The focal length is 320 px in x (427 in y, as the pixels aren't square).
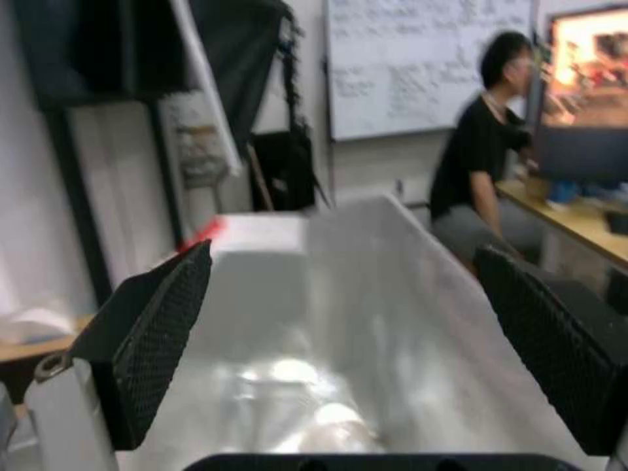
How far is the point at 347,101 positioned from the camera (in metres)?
2.371

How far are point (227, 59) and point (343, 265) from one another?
0.917 meters

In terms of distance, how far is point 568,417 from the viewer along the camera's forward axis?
0.264ft

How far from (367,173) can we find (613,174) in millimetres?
1876

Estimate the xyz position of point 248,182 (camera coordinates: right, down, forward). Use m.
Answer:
(-0.556, -0.343, 2.672)

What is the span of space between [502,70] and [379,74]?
907 mm

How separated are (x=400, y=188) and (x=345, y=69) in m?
0.934

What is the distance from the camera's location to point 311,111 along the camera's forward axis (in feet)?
8.234

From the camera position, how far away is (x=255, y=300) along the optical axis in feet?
1.238

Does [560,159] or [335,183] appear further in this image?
[335,183]

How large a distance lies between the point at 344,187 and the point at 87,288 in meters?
2.139

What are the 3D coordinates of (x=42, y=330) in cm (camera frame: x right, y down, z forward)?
(-53.0, 13.6, 61.5)

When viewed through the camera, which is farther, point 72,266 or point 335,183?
point 335,183

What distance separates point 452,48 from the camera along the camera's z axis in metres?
2.309

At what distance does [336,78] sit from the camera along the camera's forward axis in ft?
7.628

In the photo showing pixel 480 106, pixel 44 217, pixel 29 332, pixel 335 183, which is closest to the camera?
pixel 29 332

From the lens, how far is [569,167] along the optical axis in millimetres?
995

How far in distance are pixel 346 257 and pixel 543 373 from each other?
302 millimetres

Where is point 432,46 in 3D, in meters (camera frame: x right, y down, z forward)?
(0.847, -1.035, 2.299)

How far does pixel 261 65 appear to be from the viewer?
1.157m

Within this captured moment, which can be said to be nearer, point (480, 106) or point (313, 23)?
point (480, 106)

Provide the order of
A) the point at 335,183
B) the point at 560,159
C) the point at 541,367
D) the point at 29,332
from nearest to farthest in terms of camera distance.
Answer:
the point at 541,367 < the point at 29,332 < the point at 560,159 < the point at 335,183

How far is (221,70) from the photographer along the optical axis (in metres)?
1.090
